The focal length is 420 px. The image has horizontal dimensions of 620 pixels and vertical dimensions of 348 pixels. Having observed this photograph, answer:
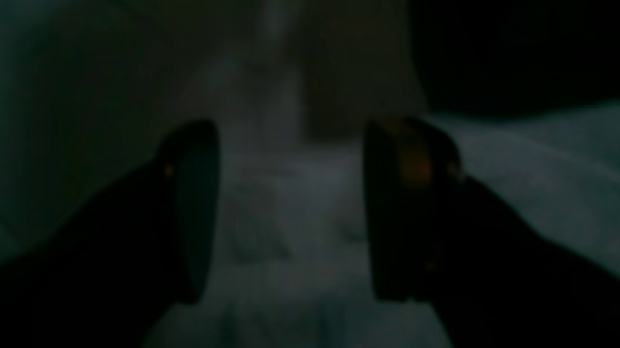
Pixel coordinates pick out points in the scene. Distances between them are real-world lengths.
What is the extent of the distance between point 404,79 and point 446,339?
0.116 metres

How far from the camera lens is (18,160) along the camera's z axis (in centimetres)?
23.0

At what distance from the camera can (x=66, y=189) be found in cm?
22.4

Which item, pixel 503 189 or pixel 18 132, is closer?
pixel 503 189

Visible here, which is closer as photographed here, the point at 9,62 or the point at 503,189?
the point at 503,189

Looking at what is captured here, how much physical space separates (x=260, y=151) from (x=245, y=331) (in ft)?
0.288

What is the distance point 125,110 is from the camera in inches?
8.58

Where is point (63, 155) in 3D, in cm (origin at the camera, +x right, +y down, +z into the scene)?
(-13.2, -1.0, 22.5)

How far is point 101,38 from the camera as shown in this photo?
0.728ft

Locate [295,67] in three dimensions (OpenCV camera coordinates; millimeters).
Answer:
(-7, -50, 200)

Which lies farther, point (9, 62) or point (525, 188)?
point (9, 62)

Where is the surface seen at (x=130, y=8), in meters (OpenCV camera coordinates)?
(-0.092, -0.085, 0.219)

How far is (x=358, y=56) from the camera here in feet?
0.638

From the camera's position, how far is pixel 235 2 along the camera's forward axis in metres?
0.207

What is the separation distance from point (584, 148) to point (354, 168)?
0.095 meters

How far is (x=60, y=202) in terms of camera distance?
0.224 meters

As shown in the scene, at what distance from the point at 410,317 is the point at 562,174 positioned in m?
0.089

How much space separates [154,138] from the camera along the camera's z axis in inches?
8.42

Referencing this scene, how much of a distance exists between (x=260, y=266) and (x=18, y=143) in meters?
0.153

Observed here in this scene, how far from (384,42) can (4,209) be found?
0.729 ft

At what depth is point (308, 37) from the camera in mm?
199
